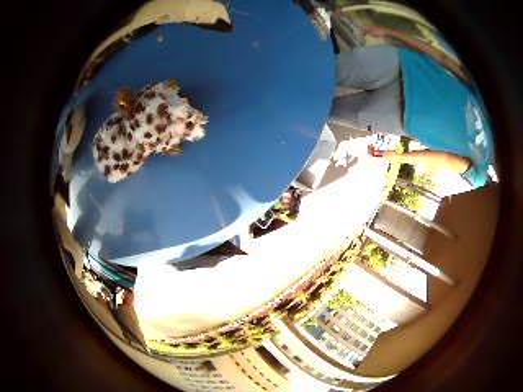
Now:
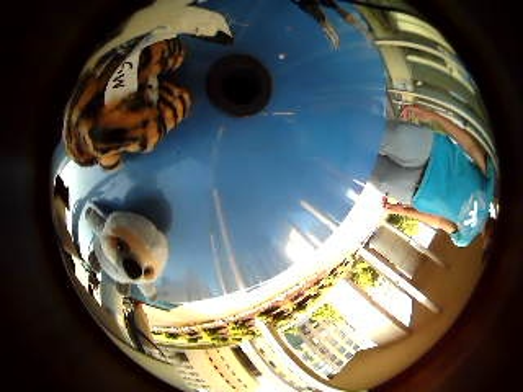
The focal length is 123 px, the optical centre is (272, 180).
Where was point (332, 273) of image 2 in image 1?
[341, 258]
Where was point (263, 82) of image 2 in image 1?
out of view
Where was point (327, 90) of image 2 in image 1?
out of view
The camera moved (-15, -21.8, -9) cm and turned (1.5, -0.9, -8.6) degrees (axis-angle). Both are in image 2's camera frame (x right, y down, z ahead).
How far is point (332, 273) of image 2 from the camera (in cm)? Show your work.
Same point in image 1: (341, 258)
Lens distortion: too large to triangulate
Depth ≈ 451.6 cm
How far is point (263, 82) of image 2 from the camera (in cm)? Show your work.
Same point in image 1: out of view, so can't triangulate
Depth ≈ 11.5 cm
